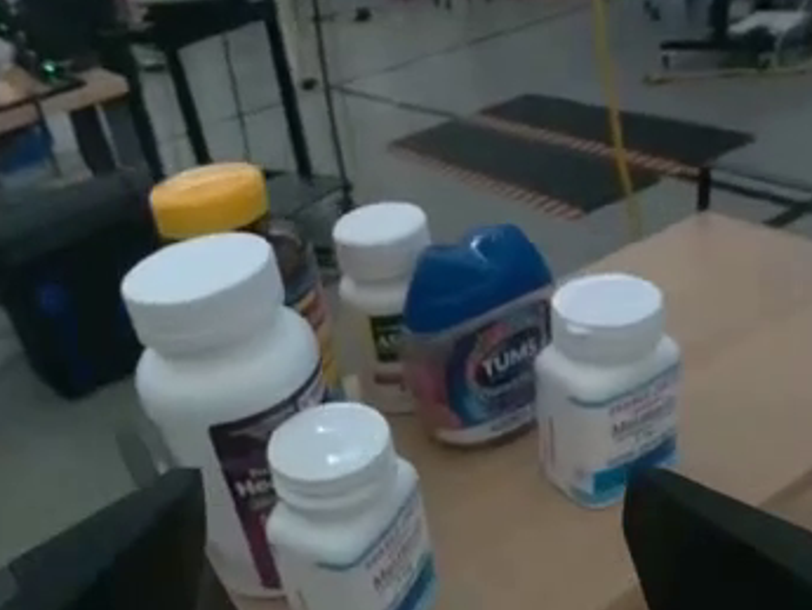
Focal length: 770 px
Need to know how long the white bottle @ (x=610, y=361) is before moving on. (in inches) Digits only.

3.6

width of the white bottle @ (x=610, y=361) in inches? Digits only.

2.1

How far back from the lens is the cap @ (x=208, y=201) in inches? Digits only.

11.6

